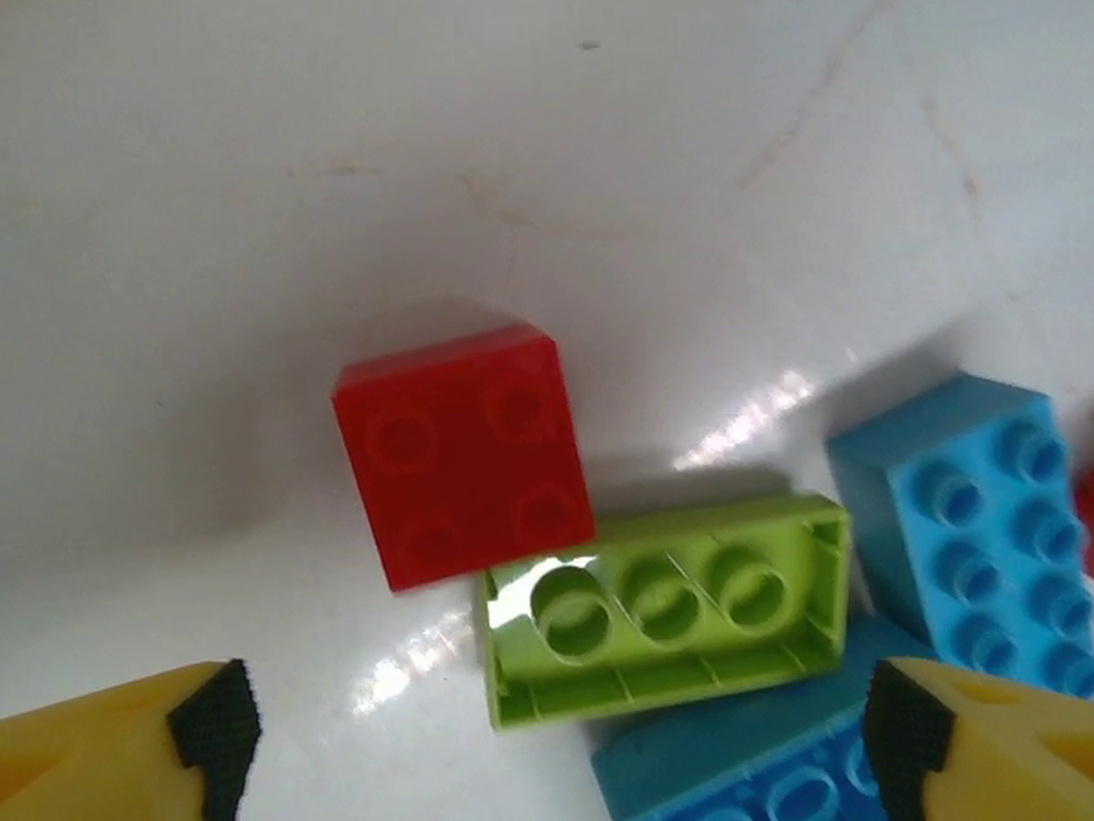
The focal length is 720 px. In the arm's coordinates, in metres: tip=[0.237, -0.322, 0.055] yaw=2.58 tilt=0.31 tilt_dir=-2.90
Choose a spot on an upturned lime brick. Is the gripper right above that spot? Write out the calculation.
Upturned lime brick: pixel (669, 611)
Going straight down, the gripper lands at: (518, 601)
Error right in the image ≈ 0.027 m
Error up in the image ≈ -0.005 m
Image right, in the arm's axes = (cos(yaw), sin(yaw)) = (cos(2.58), sin(2.58)) = (-0.846, 0.533)
Image up, in the arm's axes = (-sin(yaw), cos(yaw)) = (-0.533, -0.846)
Move = error right · image right + error up · image up = 0.027 · (-0.846, 0.533) + (-0.005) · (-0.533, -0.846) = (-0.020, 0.019) m
Target = tip + move = (0.237, -0.322) + (-0.020, 0.019) = (0.217, -0.303) m
Distance to move = √((-0.020)² + 0.019²) = 0.028 m
Lined up (within 0.02 m)? 0.028 ≥ 0.02, so no
